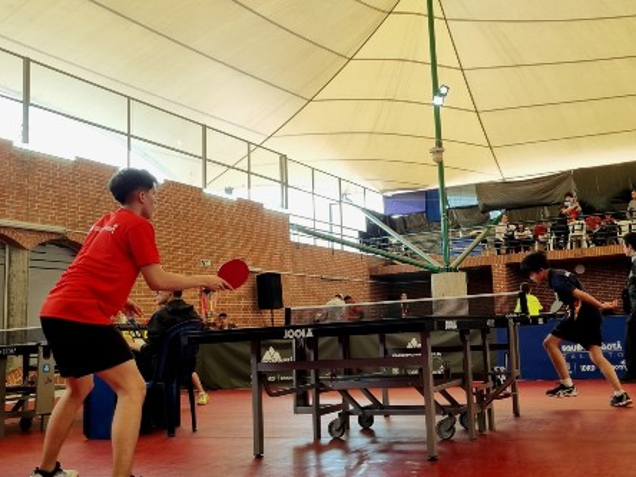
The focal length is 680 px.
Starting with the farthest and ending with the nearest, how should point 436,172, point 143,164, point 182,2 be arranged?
point 436,172, point 143,164, point 182,2

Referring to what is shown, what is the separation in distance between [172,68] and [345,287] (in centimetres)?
959

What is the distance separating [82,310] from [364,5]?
39.7 feet

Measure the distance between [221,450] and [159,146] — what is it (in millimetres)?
10466

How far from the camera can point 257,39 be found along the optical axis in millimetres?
13732

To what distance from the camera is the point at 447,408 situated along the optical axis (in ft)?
16.8

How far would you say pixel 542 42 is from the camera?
14140 mm

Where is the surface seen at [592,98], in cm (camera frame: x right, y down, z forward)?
(655, -336, 1581)

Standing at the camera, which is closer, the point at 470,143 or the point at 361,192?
the point at 470,143

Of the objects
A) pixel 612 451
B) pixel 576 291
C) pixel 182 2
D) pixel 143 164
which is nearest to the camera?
pixel 612 451

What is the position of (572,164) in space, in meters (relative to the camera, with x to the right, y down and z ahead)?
(7.81, -2.29, 20.36)

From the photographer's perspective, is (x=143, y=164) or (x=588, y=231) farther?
(x=588, y=231)

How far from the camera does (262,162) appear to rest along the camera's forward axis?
18.7m

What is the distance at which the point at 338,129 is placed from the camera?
18500 mm

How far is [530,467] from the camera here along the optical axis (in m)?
3.96

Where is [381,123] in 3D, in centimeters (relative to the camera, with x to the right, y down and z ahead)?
(176, -314, 1861)

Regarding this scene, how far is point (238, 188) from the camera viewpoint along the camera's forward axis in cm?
1768

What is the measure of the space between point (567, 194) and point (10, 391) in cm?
1424

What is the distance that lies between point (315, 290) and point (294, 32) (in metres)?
7.99

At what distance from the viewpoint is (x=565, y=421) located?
233 inches

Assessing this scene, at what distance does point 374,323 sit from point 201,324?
2972mm

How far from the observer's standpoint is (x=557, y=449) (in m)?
4.54
